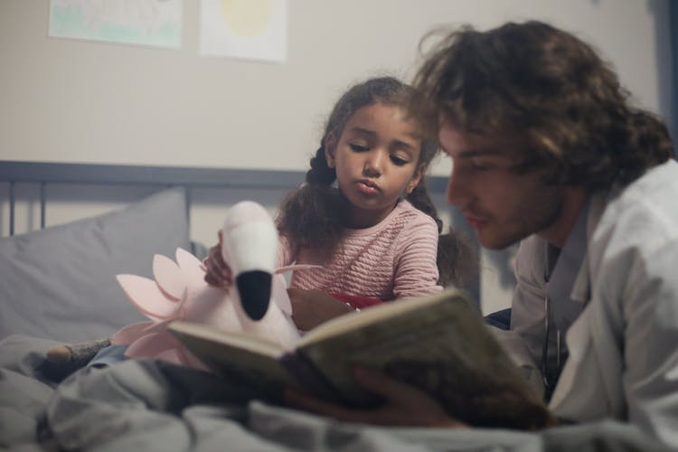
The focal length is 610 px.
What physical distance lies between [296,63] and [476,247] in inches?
29.2

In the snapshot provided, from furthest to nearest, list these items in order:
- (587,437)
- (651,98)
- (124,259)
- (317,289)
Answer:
(651,98)
(124,259)
(317,289)
(587,437)

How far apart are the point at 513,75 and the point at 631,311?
0.32 metres

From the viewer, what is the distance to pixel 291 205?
139cm

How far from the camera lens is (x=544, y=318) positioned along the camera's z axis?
102 cm

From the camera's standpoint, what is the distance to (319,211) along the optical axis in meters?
1.32

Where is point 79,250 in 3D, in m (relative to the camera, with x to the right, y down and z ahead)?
(-0.60, 0.06, 1.42)

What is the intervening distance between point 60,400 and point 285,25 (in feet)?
4.26

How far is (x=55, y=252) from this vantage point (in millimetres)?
1395

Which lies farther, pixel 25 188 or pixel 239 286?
pixel 25 188

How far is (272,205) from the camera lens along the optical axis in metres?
1.74

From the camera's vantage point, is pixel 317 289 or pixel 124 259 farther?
pixel 124 259

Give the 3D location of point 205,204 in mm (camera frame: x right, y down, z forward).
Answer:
(-371, -59, 1703)

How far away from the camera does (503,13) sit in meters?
1.97

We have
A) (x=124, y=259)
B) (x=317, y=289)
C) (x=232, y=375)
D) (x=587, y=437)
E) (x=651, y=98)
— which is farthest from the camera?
(x=651, y=98)

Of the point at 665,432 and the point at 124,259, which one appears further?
the point at 124,259

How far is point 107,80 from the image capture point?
5.25 feet

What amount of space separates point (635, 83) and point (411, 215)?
4.21 feet

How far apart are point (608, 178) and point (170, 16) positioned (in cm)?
127

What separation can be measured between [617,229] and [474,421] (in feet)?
0.92

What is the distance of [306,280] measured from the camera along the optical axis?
1.28 meters

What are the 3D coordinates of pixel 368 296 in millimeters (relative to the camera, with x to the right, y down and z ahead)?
(59, 142, 1240)

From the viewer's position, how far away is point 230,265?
2.57 ft
